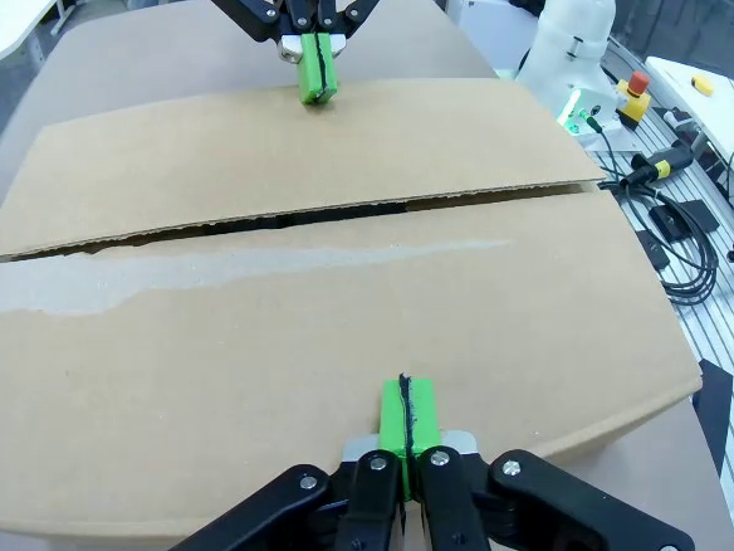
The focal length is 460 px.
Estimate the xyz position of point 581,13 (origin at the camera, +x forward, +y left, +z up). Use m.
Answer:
(0.525, -0.306, 0.374)

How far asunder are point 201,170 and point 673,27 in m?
3.253

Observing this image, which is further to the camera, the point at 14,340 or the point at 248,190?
the point at 248,190

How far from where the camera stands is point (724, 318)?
0.510m

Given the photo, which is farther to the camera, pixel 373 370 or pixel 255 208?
pixel 255 208

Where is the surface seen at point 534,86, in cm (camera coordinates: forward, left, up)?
(64.7, -26.6, 29.9)

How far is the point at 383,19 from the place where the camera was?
566mm

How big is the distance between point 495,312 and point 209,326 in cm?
11.4

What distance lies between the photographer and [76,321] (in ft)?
0.527

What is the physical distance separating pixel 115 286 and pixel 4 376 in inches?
2.54

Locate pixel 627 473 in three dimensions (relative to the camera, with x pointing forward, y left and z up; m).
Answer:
(0.251, -0.175, -0.133)

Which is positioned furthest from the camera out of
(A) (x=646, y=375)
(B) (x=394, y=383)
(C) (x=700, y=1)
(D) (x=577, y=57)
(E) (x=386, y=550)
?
(C) (x=700, y=1)

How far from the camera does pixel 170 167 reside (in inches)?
8.34

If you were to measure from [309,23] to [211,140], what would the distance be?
0.089 metres

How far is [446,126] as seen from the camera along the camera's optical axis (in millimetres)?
251

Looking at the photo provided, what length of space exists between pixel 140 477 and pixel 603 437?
17.6 centimetres

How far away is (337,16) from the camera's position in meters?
0.242

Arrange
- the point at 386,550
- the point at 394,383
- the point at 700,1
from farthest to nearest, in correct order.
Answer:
the point at 700,1
the point at 394,383
the point at 386,550

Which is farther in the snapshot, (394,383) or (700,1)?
(700,1)

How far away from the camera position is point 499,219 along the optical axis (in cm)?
21.2

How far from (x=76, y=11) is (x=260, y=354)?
12.481 feet

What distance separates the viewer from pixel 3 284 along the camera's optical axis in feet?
0.539

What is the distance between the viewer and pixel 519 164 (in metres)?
0.233
